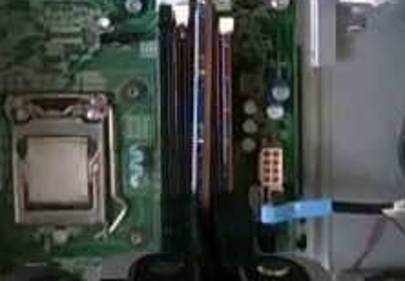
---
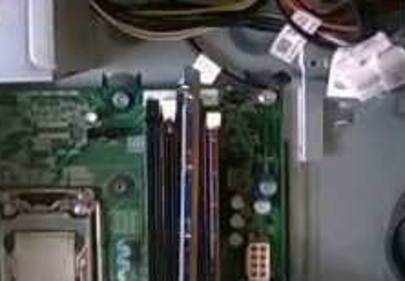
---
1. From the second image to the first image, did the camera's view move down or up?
down
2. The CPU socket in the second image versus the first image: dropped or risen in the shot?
dropped
